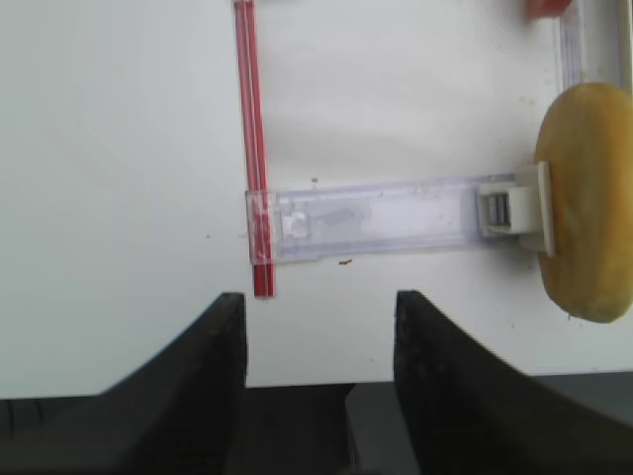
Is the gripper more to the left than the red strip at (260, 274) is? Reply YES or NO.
NO
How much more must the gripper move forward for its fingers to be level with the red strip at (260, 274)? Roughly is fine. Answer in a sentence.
The remaining forward travel before the fingers are even with the red strip at (260, 274) is 13 cm.
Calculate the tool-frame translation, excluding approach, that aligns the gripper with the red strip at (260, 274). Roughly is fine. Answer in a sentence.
The sideways and vertical offset from the gripper's axis to the red strip at (260, 274) is 3 cm to the left and 5 cm down.
